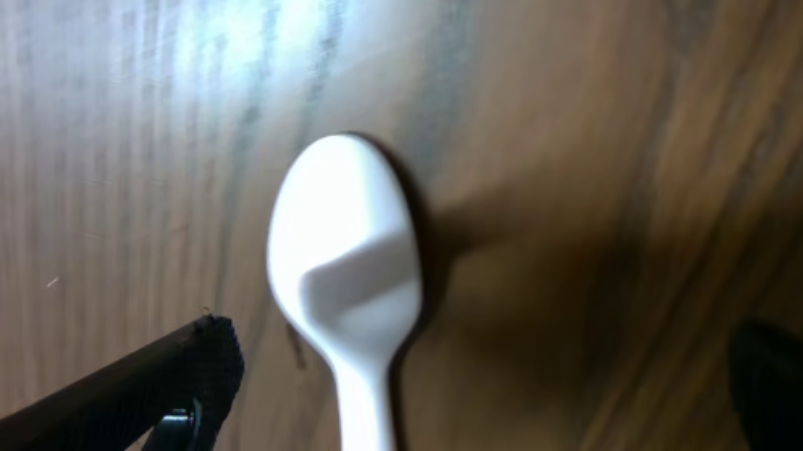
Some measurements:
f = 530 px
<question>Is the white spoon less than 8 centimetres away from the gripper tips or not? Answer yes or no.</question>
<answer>yes</answer>
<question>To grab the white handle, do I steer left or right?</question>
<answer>left</answer>
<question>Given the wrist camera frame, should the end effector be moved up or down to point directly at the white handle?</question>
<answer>down</answer>
